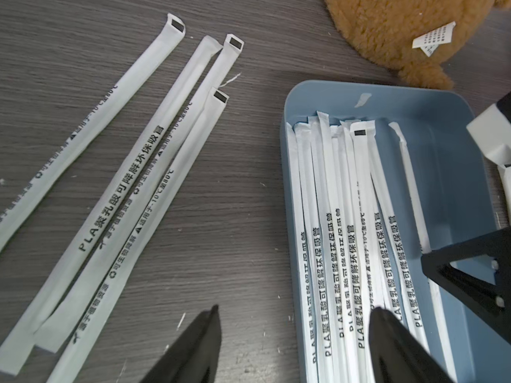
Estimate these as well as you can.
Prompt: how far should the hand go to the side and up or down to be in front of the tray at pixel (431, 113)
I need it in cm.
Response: 13.9 to the right and 3.2 up

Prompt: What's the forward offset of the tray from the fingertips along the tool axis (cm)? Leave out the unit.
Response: 18.8

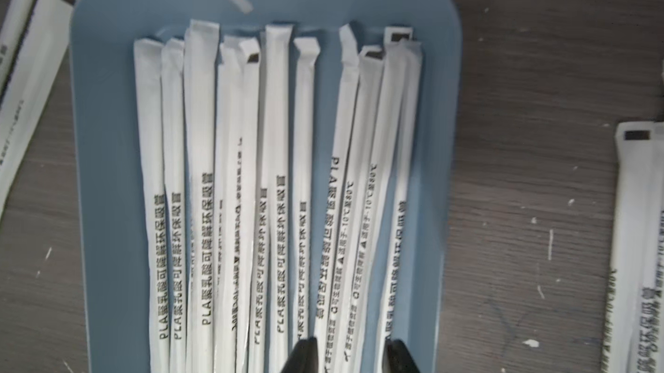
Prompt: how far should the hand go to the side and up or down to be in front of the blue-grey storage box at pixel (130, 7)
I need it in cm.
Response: 11.7 to the left and 8.7 up

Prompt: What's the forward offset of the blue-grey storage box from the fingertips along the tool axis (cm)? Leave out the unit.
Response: 11.3

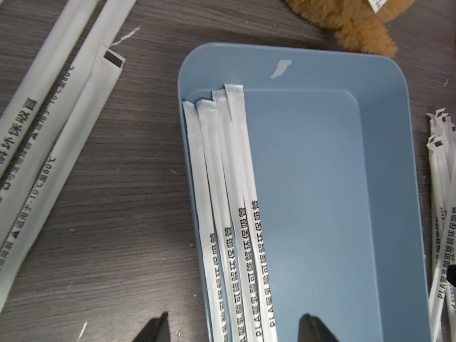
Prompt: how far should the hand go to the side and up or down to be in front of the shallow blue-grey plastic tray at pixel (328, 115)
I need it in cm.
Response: 8.7 to the right and 5.0 up

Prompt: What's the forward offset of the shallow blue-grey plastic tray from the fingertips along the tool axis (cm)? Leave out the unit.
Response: 15.6

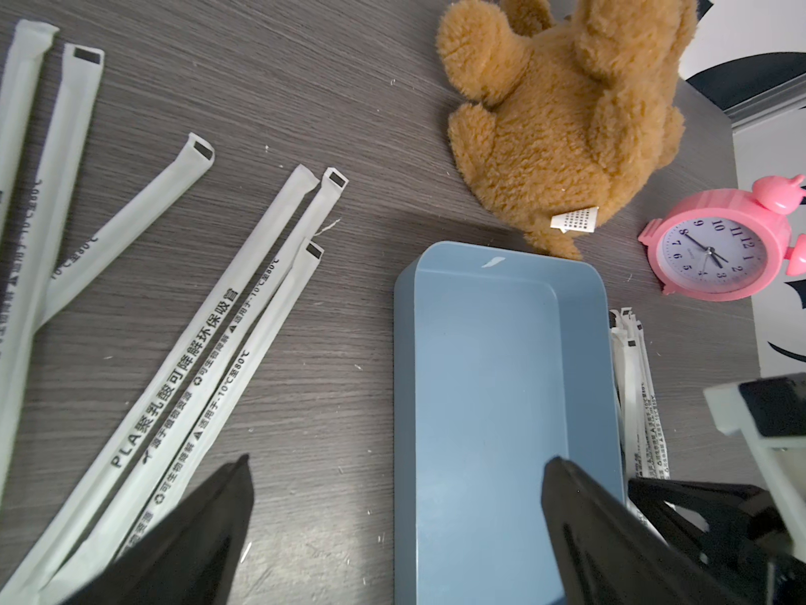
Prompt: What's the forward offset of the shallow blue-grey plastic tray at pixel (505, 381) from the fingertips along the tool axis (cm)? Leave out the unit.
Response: 14.3

